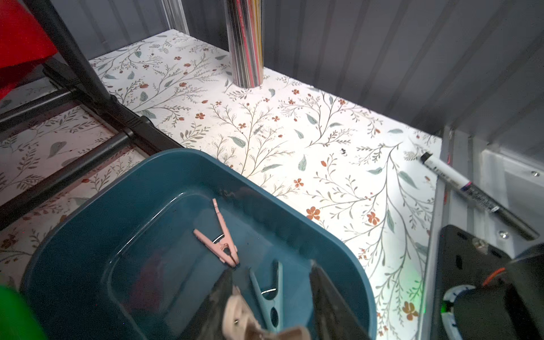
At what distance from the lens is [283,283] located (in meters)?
0.20

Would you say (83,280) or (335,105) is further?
(335,105)

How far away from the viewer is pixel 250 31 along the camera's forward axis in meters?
0.32

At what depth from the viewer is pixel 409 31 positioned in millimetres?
305

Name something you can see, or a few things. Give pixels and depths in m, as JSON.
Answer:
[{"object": "teal tray", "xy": [294, 214], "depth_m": 0.174}, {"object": "beige clothespin", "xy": [235, 312], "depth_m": 0.081}]

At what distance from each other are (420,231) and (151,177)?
12.79 inches

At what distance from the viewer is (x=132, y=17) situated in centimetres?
48.5

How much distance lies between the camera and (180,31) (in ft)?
1.88

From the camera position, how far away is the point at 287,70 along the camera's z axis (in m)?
0.47

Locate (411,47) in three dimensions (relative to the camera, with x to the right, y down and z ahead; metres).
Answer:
(0.231, -0.191, 0.316)

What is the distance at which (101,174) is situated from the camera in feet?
0.84

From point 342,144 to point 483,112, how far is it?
242 millimetres

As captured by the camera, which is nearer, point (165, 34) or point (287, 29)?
point (287, 29)

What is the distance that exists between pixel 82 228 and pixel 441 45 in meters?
0.50

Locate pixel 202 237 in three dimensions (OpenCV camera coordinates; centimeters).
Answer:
(-7.6, 6.9, 20.8)

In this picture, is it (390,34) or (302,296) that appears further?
(390,34)

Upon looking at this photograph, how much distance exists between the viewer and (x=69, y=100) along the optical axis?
31.0cm
